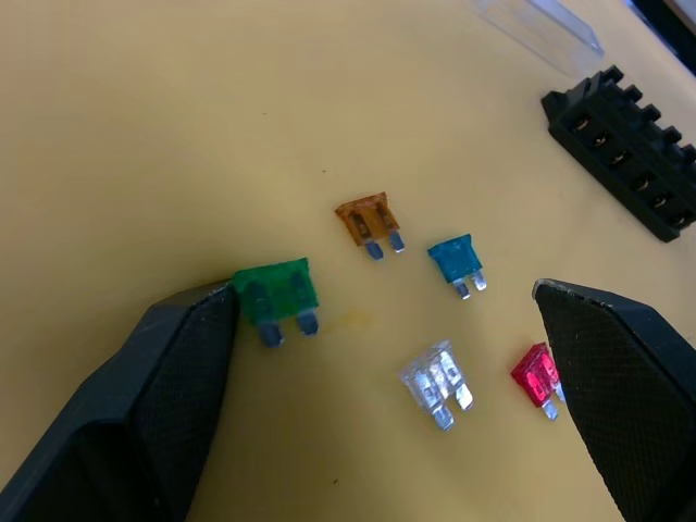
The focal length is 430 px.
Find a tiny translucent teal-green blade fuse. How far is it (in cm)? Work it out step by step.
Location: (276, 293)
Opposite edges: (243, 312), (315, 294)
Span in pixels = sqrt((315 - 243)^2 + (312 - 294)^2) = 74 px
True span: about 1.7 cm
Depth = focal length * true span / span in pixels = 430 * 1.7 / 74 = 9.9 cm
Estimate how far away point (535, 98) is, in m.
0.240
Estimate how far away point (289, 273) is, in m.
0.103
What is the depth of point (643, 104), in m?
0.311
